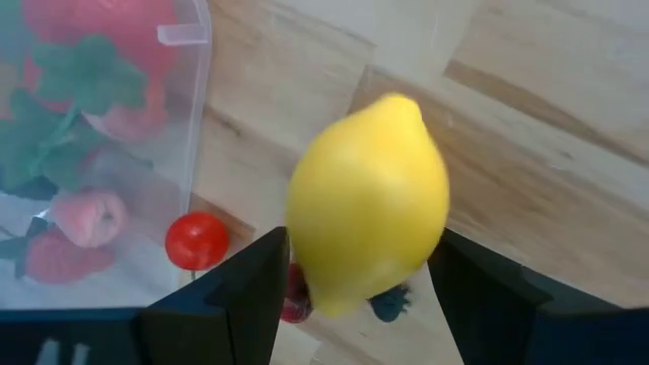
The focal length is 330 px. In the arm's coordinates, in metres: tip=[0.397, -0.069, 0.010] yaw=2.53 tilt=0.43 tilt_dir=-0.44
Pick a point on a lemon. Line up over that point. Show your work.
Lemon: pixel (367, 201)
Where the gripper would land: (361, 240)
Offset right in the picture ≈ 0.006 m
Offset up in the picture ≈ 0.023 m
Picture right, in the arm's axes = (cos(yaw), sin(yaw)) = (cos(2.53), sin(2.53)) = (-0.819, 0.574)
Picture up, in the arm's axes = (-sin(yaw), cos(yaw)) = (-0.574, -0.819)
Move = offset right · picture right + offset up · picture up = 0.006 · (-0.819, 0.574) + 0.023 · (-0.574, -0.819) = (-0.018, -0.015) m
Target = tip + move = (0.397, -0.069) + (-0.018, -0.015) = (0.379, -0.084) m
Distance to move = √((-0.018)² + (-0.015)²) = 0.023 m
Already lined up (within 0.02 m)? 0.023 ≥ 0.02, so no
